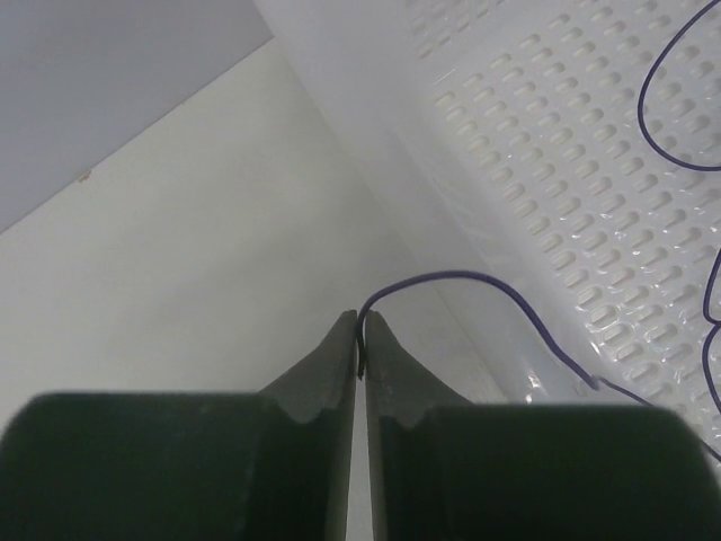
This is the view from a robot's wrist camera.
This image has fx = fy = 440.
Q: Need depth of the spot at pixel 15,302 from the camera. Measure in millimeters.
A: 259 mm
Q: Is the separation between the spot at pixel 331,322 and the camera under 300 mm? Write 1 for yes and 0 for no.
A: 1
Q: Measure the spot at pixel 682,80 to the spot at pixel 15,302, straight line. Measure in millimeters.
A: 373 mm
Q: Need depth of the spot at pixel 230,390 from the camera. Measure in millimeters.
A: 227 mm
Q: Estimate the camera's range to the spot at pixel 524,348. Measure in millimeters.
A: 205 mm
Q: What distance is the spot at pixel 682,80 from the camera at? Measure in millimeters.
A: 196 mm
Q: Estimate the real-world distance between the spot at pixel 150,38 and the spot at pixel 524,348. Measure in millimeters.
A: 229 mm
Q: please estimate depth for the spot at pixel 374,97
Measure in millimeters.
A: 232 mm
